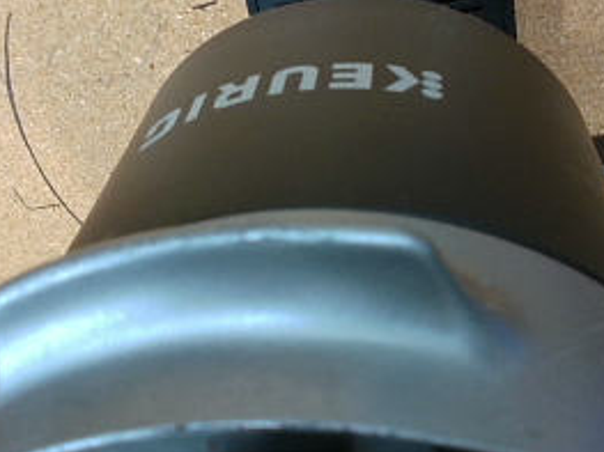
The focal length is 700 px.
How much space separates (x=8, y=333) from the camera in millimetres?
83

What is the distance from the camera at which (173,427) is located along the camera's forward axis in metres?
0.07

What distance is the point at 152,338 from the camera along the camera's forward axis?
0.08 meters

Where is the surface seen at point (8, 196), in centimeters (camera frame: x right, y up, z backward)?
(-18.6, 1.9, -45.2)

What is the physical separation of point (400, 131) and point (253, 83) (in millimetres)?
32

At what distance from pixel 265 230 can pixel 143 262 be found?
0.046 feet

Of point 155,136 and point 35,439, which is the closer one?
point 35,439

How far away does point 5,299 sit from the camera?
8.2 centimetres

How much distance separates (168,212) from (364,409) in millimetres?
45

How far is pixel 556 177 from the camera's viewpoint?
0.358 ft

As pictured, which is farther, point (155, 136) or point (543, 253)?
point (155, 136)

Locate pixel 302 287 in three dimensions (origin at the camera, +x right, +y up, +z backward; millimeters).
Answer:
(0, -6, -73)

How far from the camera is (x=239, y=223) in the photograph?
0.07 metres

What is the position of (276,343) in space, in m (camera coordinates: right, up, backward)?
(-0.003, -0.012, -0.072)

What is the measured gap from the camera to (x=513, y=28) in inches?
12.54

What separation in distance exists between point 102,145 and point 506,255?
1.202ft

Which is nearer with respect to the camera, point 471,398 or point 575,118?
point 471,398

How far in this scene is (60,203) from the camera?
452 mm

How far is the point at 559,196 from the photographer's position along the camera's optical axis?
105 millimetres

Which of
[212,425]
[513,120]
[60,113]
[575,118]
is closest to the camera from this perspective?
[212,425]

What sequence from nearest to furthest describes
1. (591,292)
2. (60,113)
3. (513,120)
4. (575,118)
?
1. (591,292)
2. (513,120)
3. (575,118)
4. (60,113)

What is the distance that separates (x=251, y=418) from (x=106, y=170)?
0.38m
